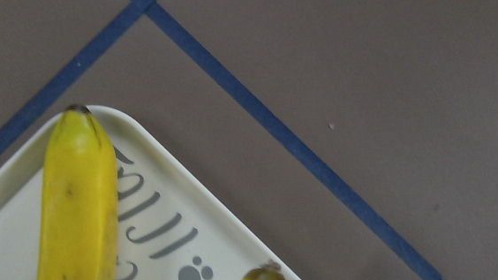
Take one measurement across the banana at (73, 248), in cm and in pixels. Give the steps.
Real span ≈ 3.5 cm
Opposite edges: (40, 242), (115, 256)
Span in pixels = √((115 − 40)² + (256 − 242)²) = 76 px
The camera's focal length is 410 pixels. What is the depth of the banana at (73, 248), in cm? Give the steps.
Depth = focal length × real span / span in pixels = 410 × 3.5 / 76 = 18.9 cm
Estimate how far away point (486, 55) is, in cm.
25.4
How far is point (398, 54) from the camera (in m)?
0.249
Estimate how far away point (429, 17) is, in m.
0.253
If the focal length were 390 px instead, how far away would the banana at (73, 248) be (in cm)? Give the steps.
Depth = focal length × real span / span in pixels = 390 × 3.5 / 76 = 18.0 cm
